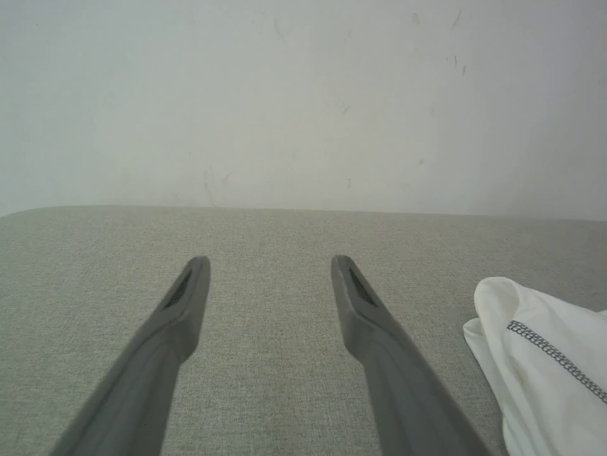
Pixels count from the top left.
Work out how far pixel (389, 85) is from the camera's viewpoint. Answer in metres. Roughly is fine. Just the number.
0.51

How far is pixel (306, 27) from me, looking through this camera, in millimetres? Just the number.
457

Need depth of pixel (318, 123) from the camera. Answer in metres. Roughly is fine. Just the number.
0.53

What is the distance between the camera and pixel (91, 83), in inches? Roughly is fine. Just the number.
18

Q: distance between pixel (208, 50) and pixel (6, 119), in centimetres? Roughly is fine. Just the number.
37

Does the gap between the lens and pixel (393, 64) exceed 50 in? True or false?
false

